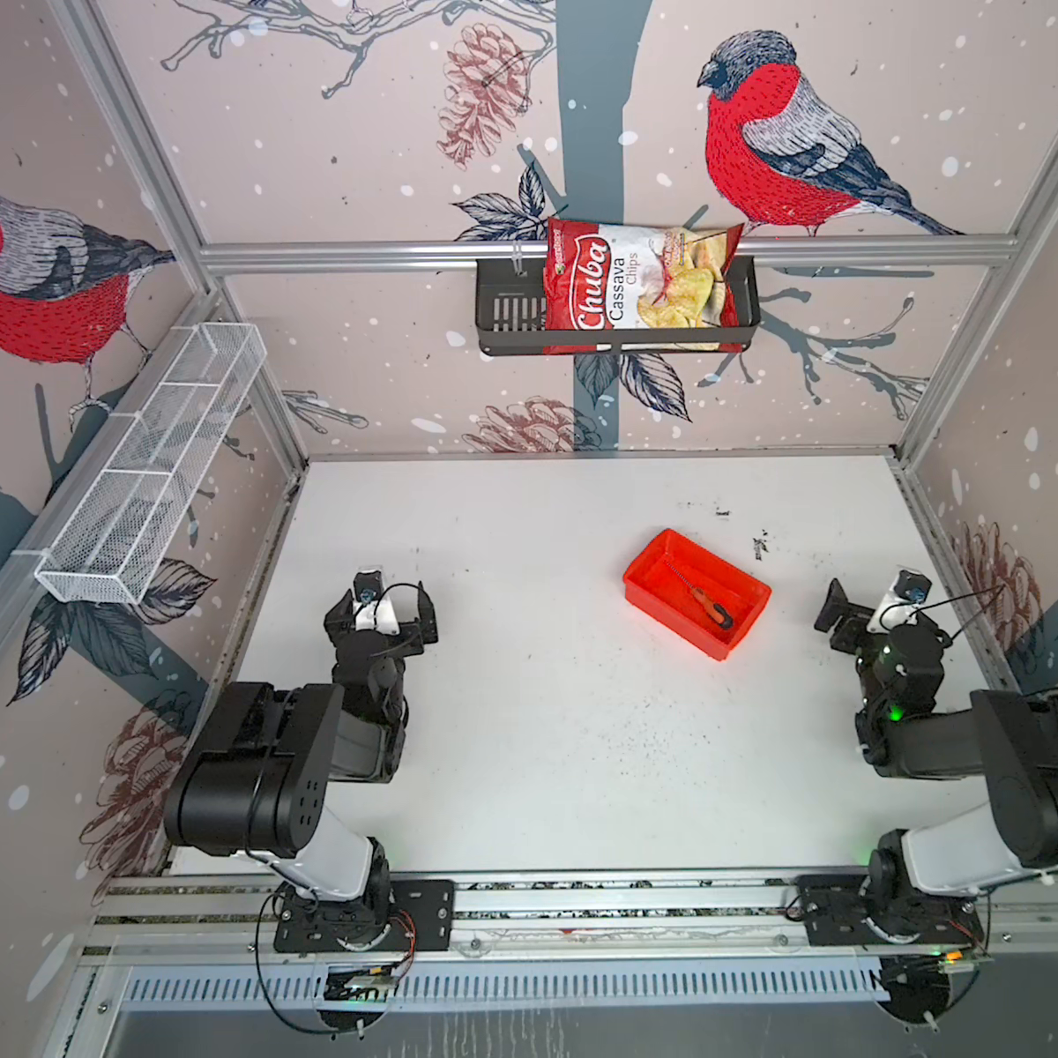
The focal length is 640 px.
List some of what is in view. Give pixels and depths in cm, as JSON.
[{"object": "aluminium base rail", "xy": [537, 919], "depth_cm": 75.9}]
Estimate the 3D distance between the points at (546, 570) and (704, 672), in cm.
30.0
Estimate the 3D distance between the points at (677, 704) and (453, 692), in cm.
32.2
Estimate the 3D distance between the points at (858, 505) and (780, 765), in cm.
50.7
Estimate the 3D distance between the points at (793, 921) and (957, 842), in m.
0.267
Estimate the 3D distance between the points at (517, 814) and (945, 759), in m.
0.501
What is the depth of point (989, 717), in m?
0.504
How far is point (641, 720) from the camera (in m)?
0.902
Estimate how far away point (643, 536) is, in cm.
109.6
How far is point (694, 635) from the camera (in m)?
0.926
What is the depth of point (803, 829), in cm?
80.7
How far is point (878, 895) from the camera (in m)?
0.687
